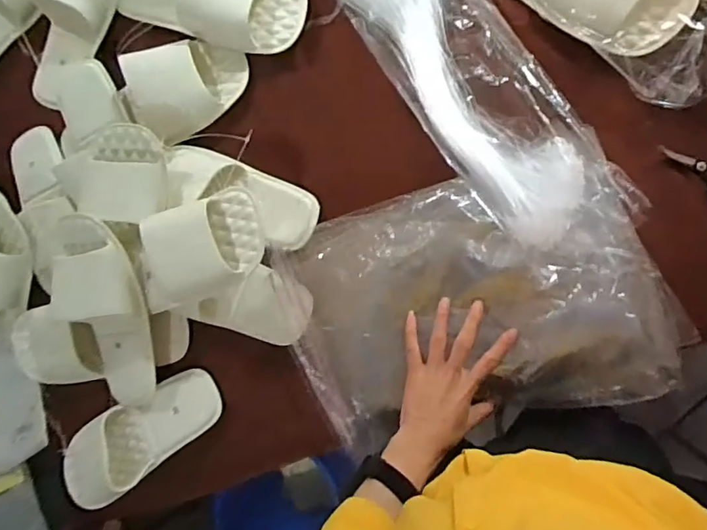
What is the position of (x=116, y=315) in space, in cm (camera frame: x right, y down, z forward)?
(-27.3, 5.9, 61.5)

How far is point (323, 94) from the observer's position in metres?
0.66

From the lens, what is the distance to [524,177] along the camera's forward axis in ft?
1.78

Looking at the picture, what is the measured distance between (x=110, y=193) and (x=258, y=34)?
0.856ft

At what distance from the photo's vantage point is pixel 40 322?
649 millimetres

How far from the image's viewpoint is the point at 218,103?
660mm

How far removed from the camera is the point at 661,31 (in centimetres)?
53.7

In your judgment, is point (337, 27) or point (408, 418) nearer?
point (408, 418)

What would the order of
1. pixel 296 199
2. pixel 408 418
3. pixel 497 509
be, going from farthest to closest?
1. pixel 296 199
2. pixel 408 418
3. pixel 497 509

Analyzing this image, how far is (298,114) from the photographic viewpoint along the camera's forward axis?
2.176 feet

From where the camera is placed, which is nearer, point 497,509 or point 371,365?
point 497,509

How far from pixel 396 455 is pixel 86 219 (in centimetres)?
42.7

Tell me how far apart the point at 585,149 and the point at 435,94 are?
0.18m

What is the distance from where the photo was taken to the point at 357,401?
595mm

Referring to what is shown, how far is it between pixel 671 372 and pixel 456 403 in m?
0.23

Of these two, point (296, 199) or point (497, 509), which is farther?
point (296, 199)

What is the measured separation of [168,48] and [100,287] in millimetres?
303

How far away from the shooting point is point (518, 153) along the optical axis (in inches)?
21.85

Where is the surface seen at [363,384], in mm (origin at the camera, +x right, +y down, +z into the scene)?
(12, 137, 595)

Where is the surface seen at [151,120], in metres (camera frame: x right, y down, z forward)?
(-0.245, -0.176, 0.644)

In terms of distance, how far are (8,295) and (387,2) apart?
0.61m

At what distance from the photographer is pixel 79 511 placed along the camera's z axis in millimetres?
684

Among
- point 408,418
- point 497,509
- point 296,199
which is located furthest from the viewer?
point 296,199
